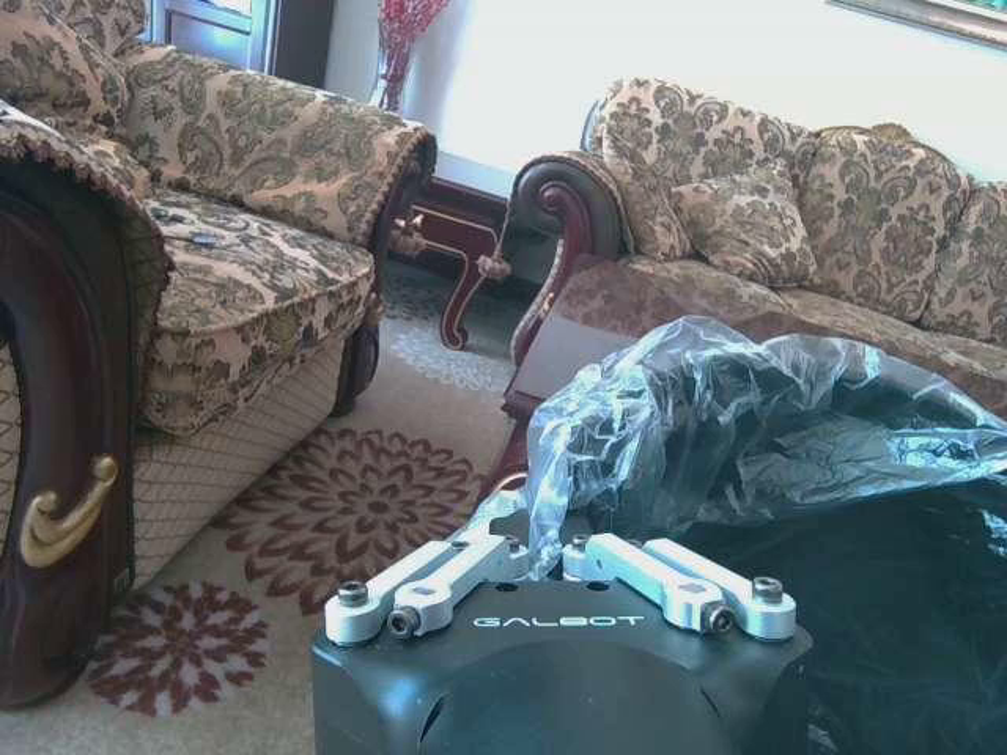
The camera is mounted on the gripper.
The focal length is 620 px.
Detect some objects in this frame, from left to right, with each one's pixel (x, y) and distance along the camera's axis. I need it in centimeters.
- floral throw pillow: [49, 71], 93.9 cm
- floral sofa: [192, 249], 84.3 cm
- brown patterned rug: [210, 656], 80.7 cm
- glass vase: [394, 66], 225.3 cm
- floral sofa: [674, 200], 198.0 cm
- floral throw pillow: [748, 225], 189.9 cm

